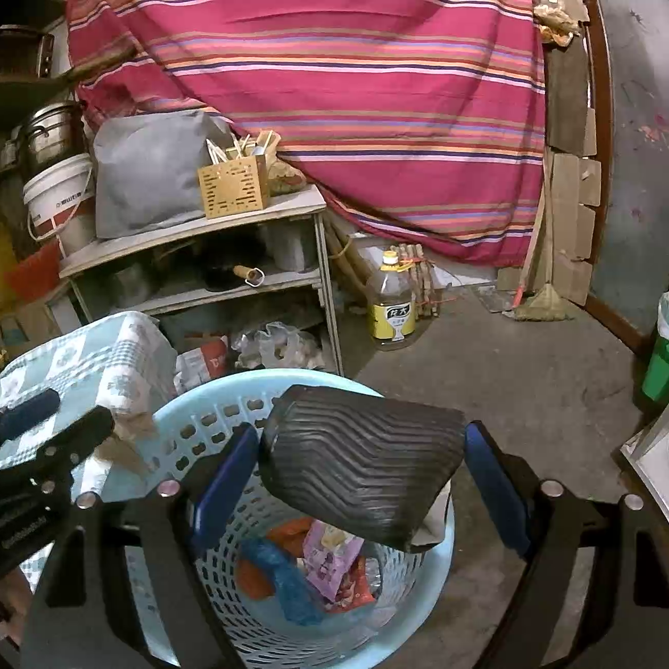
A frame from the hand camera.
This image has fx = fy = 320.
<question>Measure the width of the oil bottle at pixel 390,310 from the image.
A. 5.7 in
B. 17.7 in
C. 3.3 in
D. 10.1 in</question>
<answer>A</answer>
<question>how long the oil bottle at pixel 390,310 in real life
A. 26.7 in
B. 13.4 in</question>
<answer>B</answer>
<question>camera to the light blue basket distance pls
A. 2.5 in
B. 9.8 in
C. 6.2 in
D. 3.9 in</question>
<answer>B</answer>
